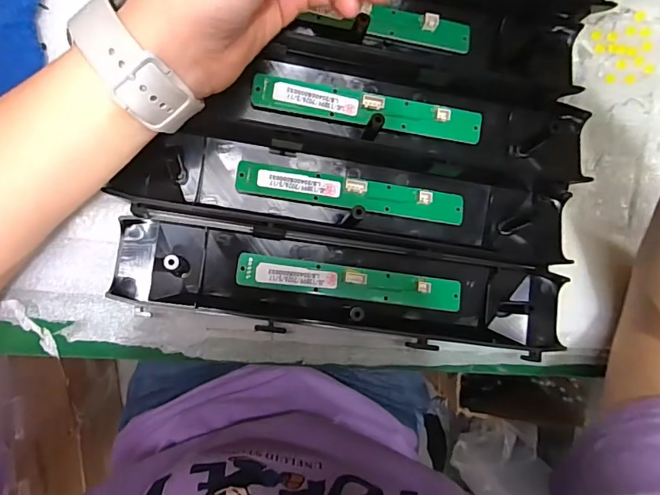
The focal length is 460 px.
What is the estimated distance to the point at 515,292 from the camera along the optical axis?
30.8 cm

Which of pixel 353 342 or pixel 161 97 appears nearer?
pixel 161 97

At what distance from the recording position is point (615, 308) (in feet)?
1.05

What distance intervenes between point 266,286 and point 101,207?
4.23 inches

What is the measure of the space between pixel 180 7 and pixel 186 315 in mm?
173

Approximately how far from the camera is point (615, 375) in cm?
29.5

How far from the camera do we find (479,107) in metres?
0.29

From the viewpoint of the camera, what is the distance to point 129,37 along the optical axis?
0.566 ft

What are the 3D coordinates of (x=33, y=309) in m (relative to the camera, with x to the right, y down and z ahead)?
(-0.180, 0.038, 0.266)

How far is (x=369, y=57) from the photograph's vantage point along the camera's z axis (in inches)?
10.55

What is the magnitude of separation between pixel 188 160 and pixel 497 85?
0.646 feet

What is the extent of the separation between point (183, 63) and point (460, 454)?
108.8cm

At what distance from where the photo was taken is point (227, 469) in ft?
0.86

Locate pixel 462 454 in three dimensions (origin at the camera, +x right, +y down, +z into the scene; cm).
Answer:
(29.8, 46.7, 105.2)

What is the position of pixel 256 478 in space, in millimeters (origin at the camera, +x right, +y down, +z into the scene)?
(-42, 132, 259)

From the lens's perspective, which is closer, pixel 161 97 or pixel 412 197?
pixel 161 97

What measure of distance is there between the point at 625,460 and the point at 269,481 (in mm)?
184

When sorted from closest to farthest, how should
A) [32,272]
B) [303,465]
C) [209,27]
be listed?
1. [209,27]
2. [32,272]
3. [303,465]

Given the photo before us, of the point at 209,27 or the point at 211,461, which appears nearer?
the point at 209,27

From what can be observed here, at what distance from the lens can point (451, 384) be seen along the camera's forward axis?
1001 mm

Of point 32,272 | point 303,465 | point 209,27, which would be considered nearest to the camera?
point 209,27

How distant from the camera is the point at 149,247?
26.3 cm

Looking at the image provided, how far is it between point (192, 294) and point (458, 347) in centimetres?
17.9
